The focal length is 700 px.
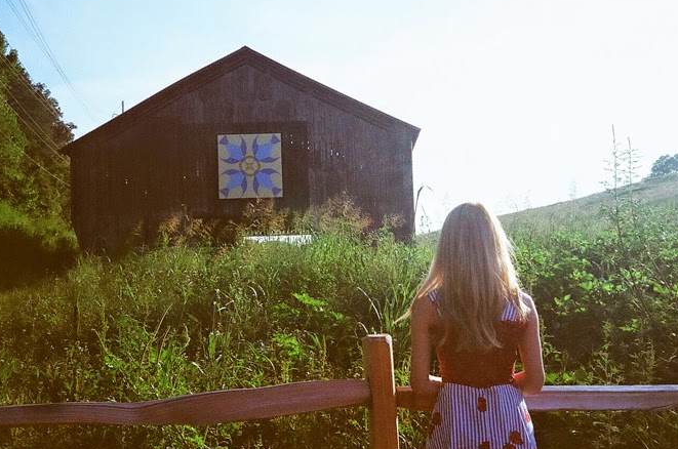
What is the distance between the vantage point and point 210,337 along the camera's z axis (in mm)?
5238

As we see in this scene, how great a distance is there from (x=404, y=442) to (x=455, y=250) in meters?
2.17

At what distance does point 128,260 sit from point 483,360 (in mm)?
8637

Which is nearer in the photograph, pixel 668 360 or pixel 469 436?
pixel 469 436

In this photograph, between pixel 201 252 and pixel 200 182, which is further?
pixel 200 182

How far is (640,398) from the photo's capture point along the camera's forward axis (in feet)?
10.3

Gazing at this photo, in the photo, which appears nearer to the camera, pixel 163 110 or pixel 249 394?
pixel 249 394

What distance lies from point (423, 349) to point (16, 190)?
39.2m

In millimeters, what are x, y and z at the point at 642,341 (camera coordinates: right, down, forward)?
(2246, 869, 5205)

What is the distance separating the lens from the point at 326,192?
19.2 metres

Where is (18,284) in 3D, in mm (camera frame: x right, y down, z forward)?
(-7303, 1369, 15847)

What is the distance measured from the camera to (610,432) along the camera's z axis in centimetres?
440

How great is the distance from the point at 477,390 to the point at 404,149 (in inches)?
678

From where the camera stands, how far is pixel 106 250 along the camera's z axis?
1871 cm

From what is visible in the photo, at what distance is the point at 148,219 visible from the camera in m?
19.0

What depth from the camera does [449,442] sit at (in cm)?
264

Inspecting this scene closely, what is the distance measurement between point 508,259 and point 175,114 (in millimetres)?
17808

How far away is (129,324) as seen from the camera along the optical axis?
6.24 m

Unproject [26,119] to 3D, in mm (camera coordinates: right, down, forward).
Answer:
(-19378, -6513, 43004)

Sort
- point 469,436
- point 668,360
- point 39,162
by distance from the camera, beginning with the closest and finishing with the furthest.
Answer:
point 469,436 → point 668,360 → point 39,162

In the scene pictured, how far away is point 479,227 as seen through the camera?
2660mm

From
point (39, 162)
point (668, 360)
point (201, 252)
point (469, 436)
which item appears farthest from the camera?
point (39, 162)

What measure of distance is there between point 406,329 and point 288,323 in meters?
1.11
